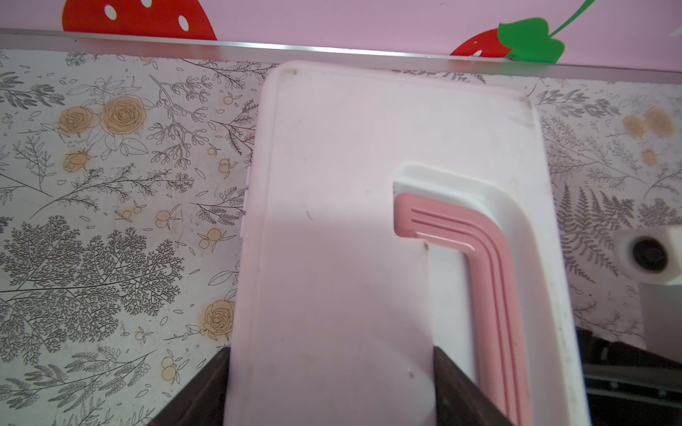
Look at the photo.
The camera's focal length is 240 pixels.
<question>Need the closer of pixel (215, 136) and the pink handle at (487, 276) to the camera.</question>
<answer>The pink handle at (487, 276).</answer>
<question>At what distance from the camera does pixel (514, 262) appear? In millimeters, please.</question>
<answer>Around 110mm.</answer>
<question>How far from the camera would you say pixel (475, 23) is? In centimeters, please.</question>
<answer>Around 27.1cm.</answer>
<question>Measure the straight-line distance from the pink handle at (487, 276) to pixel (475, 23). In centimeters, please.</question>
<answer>Around 30.3cm.</answer>
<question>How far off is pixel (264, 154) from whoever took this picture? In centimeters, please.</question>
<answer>Around 9.5cm.</answer>
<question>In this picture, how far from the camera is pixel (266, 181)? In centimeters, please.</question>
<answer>Around 9.2cm.</answer>
